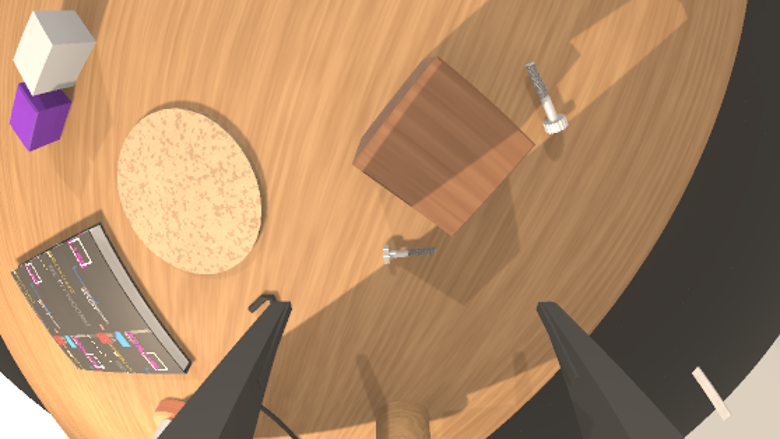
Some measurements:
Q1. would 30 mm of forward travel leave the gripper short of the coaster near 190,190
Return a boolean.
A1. True

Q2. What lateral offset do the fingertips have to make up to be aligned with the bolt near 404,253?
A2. 3 mm left, approximately.

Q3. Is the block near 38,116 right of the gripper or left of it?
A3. The answer is left.

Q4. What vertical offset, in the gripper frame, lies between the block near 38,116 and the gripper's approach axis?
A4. Just 89 mm up.

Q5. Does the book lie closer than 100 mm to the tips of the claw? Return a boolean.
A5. False

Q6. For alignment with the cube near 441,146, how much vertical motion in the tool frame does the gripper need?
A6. I'd say 59 mm up.

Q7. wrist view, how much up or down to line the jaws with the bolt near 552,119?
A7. Nudge it 66 mm up.

